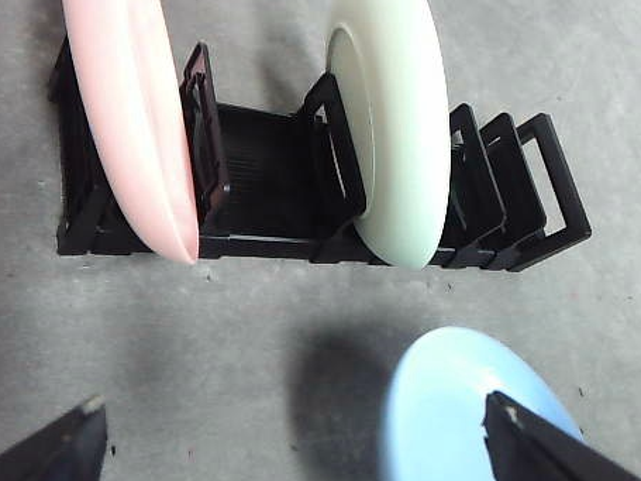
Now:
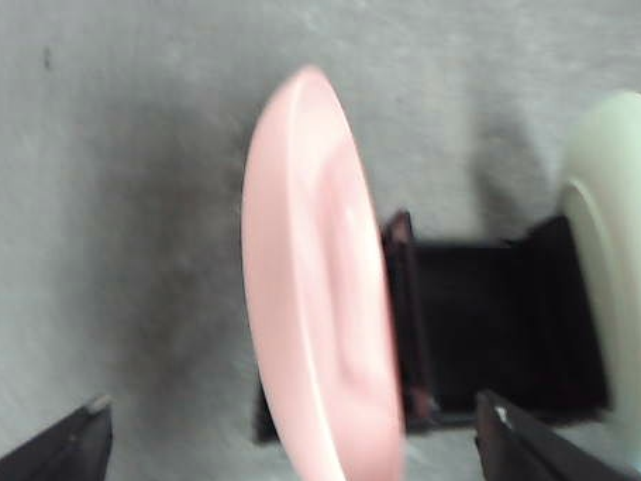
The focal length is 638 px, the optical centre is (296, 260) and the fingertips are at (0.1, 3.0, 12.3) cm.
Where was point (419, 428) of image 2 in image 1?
[212, 244]
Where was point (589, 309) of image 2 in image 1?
[349, 139]
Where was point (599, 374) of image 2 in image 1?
[356, 185]
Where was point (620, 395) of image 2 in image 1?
[370, 187]
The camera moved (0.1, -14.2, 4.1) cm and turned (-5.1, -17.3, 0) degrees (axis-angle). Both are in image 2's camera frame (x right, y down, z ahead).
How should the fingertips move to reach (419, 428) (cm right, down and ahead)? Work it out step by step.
In image 1: (212, 244)
Lens distortion: small
Corrected for the turn = (212, 244) rotated by (5.1, 17.3, 0) degrees = (406, 186)
Disparity in y = 186 - 428 = -242 px
Pixels from centre = 186 - 260 = -74 px
Depth = (focal length * move down - pixels from centre * move ahead) / disparity = (638 * (-14.2) - (-74) * 4.1) / (-242) = (-9059.6 - (-303.4)) / (-242) = -8756.2 / (-242) = 36.2 cm
Right of the camera = (x - centre x) * depth / focal length = (419 - 296) * 36.2 / 638 = 7.0 cm
Down from the camera = (y - centre y) * depth / focal length = (428 - 260) * 36.2 / 638 = 9.5 cm
From the fingertips = (right, down, depth) - fingertips = (7.0, 9.5, 36.2) - (0.1, 3.0, 12.3) = (6.9, 6.5, 23.9) cm
Is that point where the fingertips would close? no
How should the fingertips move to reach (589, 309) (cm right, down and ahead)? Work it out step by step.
In image 1: (349, 139)
Lens distortion: small
Corrected for the turn = (349, 139) rotated by (5.1, 17.3, 0) degrees = (558, 67)
Disparity in y = 67 - 309 = -242 px
Pixels from centre = 67 - 260 = -193 px
Depth = (focal length * move down - pixels from centre * move ahead) / disparity = (638 * (-14.2) - (-193) * 4.1) / (-242) = (-9059.6 - (-791.3)) / (-242) = -8268.3 / (-242) = 34.2 cm
Right of the camera = (x - centre x) * depth / focal length = (589 - 296) * 34.2 / 638 = 15.7 cm
Down from the camera = (y - centre y) * depth / focal length = (309 - 260) * 34.2 / 638 = 2.6 cm
From the fingertips = (right, down, depth) - fingertips = (15.7, 2.6, 34.2) - (0.1, 3.0, 12.3) = (15.6, -0.4, 21.9) cm
Is that point where the fingertips would close? no
